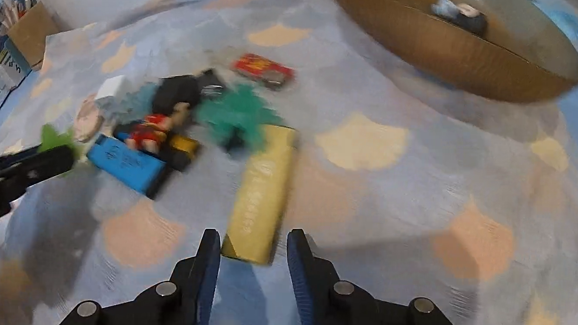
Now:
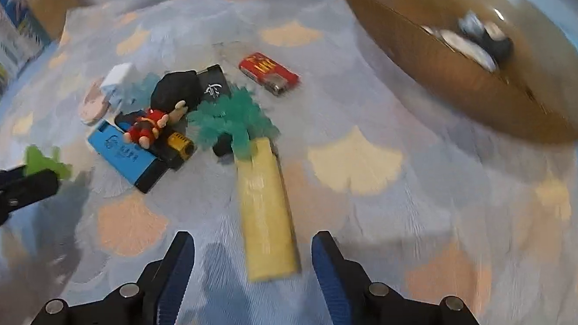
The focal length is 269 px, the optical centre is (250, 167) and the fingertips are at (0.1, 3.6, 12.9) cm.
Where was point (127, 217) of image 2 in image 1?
[137, 227]
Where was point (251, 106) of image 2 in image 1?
[256, 99]
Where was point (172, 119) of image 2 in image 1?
[175, 122]
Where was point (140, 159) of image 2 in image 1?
[145, 165]
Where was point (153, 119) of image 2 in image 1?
[156, 123]
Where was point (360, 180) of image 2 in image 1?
[372, 158]
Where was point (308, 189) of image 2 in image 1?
[323, 173]
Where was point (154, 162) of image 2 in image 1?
[161, 166]
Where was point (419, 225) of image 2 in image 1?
[434, 191]
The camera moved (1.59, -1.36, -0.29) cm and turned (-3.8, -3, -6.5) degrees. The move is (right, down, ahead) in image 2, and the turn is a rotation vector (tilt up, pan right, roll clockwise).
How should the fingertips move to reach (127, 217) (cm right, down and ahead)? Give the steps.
Match in image 1: (137, 227)
Lens distortion: too large to triangulate
Depth by eye ≈ 15.6 cm
Right of the camera ≈ -7.8 cm
Down from the camera ≈ 3.2 cm
Offset = (right, down, depth) - fingertips = (-7.8, 3.2, 15.6) - (0.1, 3.6, 12.9) = (-7.9, -0.4, 2.7) cm
Would the fingertips close on that exact spot? no
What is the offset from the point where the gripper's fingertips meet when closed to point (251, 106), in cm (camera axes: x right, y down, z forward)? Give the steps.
Match in image 1: (256, 99)
Lens distortion: small
Without the rotation = (256, 99) rotated by (3.8, 3, 6.5) degrees = (279, 81)
Disparity in x = 279 - 251 = 28 px
Pixels from centre = 279 - 250 = 29 px
Depth = (focal length · move right - pixels from centre · move ahead) / disparity = (269 · 1.59 - 29 · (-0.29)) / 28 = (427.71 - (-8.41)) / 28 = 436.12 / 28 = 15.6 cm
Right of the camera = (x - centre x) · depth / focal length = (251 - 250) · 15.6 / 269 = 0.1 cm
Down from the camera = (y - centre y) · depth / focal length = (106 - 167) · 15.6 / 269 = -3.5 cm
Offset = (right, down, depth) - fingertips = (0.1, -3.5, 15.6) - (0.1, 3.6, 12.9) = (0.0, -7.1, 2.7) cm
Would the fingertips close on that exact spot? no
